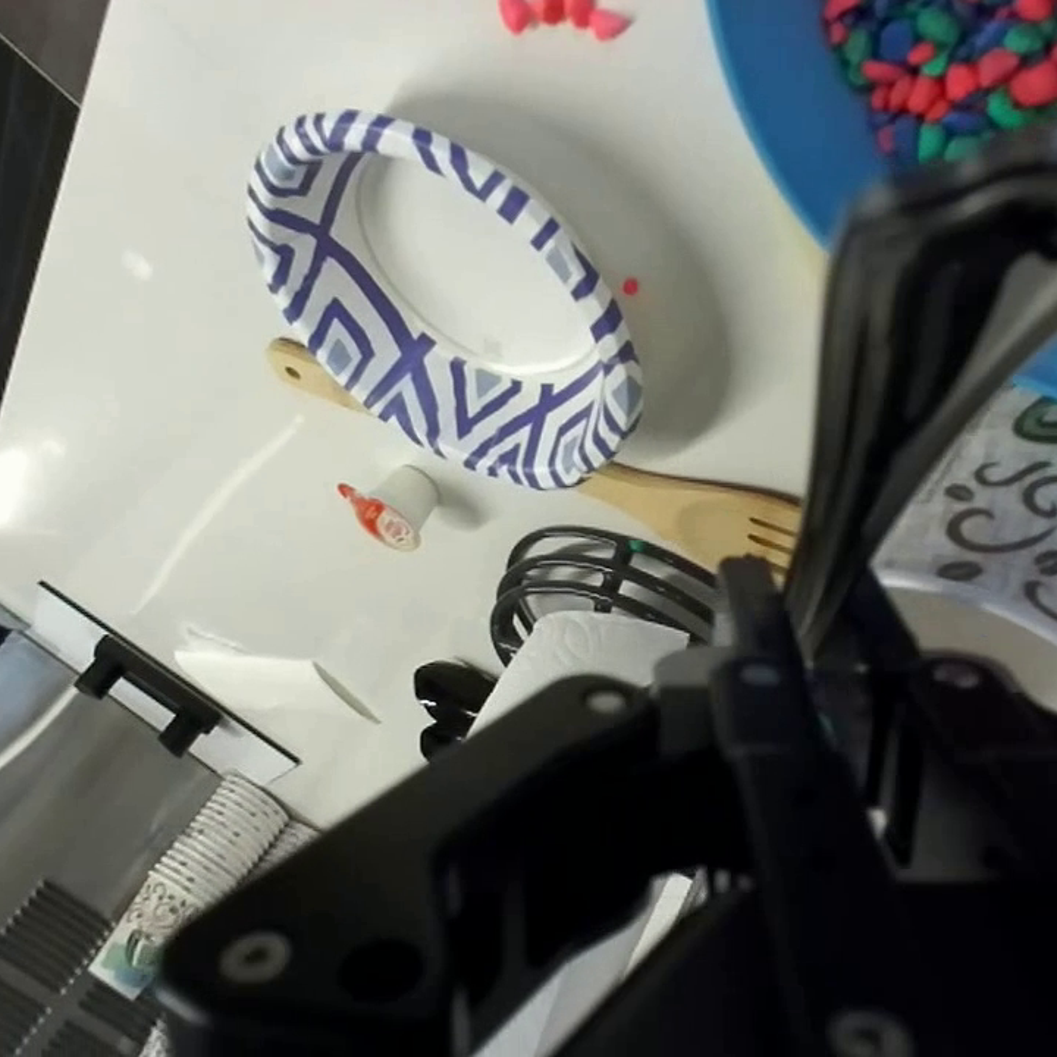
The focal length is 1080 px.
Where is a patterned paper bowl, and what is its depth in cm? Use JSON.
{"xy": [527, 420], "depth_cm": 40.7}
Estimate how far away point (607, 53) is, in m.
0.294
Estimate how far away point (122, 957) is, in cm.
115.6
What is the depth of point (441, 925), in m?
0.091
